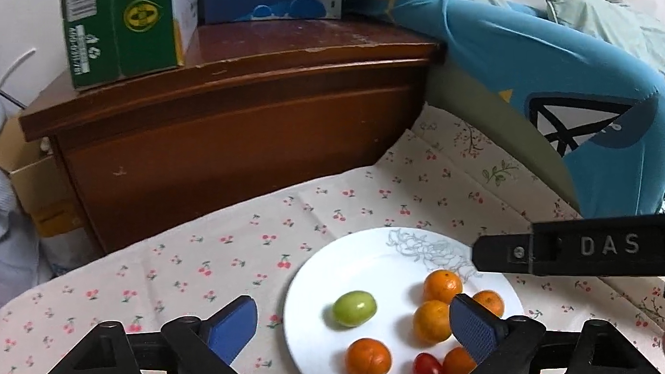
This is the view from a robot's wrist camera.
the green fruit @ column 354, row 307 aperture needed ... 3.5 centimeters
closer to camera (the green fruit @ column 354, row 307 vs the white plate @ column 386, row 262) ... the green fruit
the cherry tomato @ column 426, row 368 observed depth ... 23.7 centimeters
